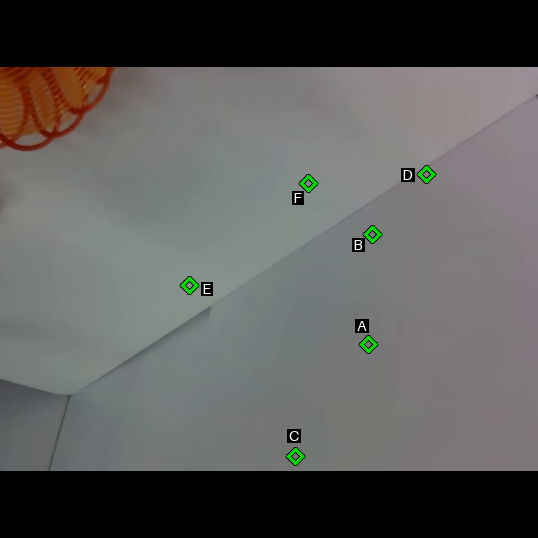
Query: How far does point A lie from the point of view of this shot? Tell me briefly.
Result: About 378 mm from the camera.
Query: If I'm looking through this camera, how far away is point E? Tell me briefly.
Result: Looks like 553 mm.
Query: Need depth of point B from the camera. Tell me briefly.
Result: Maybe 424 mm.
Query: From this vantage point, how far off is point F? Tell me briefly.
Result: Estimated at 423 mm.
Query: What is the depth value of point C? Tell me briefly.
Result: Roughly 388 mm.
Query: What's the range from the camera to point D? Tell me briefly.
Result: I'd estimate 406 mm.
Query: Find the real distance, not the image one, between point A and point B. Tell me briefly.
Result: They're about 97 mm apart.
